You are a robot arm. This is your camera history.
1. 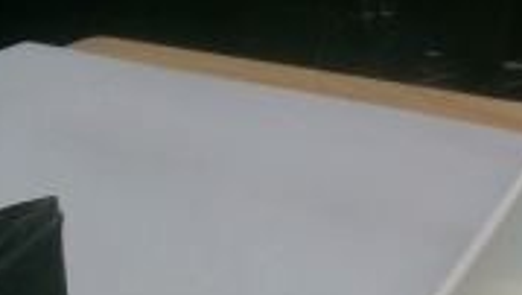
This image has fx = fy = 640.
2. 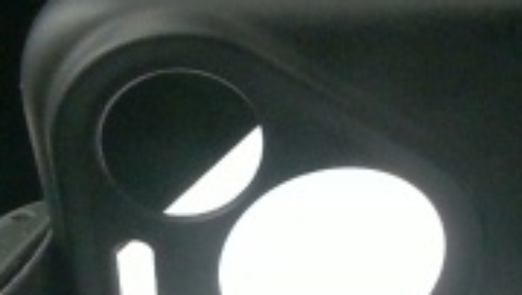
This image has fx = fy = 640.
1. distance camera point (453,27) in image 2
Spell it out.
Seven centimetres.
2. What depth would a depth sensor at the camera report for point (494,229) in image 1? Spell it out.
Seventeen centimetres.
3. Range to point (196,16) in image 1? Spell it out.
One hundred sixty-six centimetres.
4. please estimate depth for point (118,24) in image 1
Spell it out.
One hundred sixty-eight centimetres.
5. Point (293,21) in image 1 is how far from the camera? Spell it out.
One hundred sixty-three centimetres.
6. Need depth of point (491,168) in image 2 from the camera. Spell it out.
Eight centimetres.
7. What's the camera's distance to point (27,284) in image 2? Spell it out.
Eight centimetres.
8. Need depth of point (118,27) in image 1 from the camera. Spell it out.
One hundred sixty-nine centimetres.
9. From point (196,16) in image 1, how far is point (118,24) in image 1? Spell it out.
Twenty-one centimetres.
